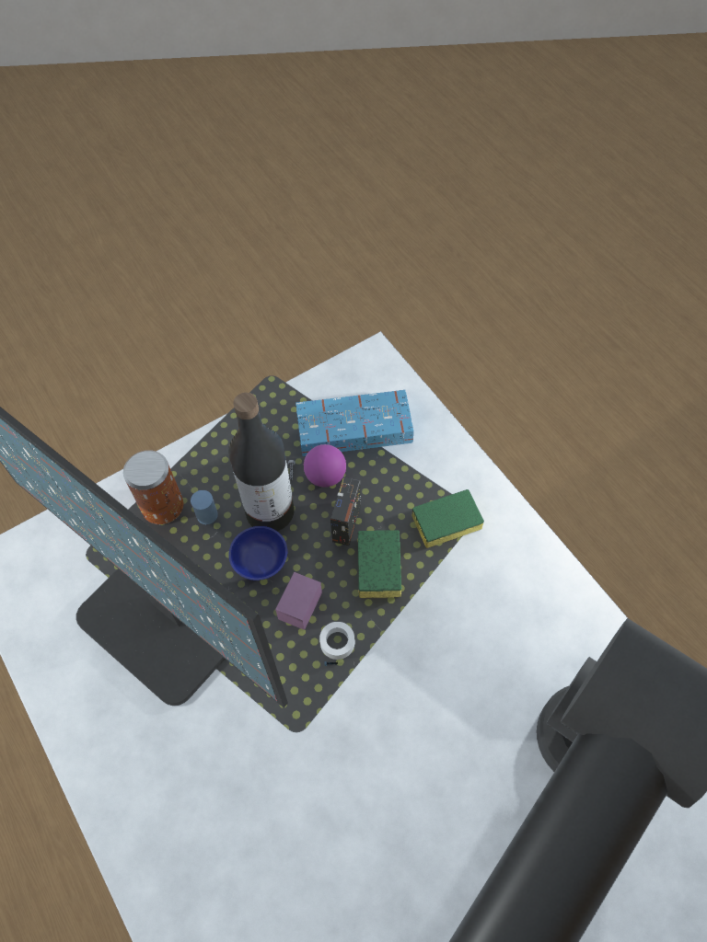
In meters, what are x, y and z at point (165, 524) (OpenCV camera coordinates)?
(-0.292, 0.084, 1.325)

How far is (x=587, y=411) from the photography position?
99.02 inches

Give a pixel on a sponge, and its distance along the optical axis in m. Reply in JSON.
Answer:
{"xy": [447, 518], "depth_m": 1.292}

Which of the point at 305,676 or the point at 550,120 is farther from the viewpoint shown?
the point at 550,120

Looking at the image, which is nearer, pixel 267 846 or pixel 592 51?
pixel 267 846

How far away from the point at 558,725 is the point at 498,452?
1.47 meters

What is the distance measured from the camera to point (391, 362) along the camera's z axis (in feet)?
4.83

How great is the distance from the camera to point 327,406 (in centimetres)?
138.5

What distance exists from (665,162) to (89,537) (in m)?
2.69

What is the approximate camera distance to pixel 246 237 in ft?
9.47

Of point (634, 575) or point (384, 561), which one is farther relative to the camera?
point (634, 575)

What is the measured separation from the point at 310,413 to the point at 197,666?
435 mm

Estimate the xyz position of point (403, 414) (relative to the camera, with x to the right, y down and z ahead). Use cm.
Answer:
(8.1, -9.1, 137.4)

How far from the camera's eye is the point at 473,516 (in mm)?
1292

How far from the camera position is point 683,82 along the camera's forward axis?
3.25m

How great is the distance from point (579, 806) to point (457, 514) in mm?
690

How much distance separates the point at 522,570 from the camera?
1277 mm

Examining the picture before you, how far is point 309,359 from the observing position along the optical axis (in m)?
2.63

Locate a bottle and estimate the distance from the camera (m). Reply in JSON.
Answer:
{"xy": [260, 467], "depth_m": 1.149}
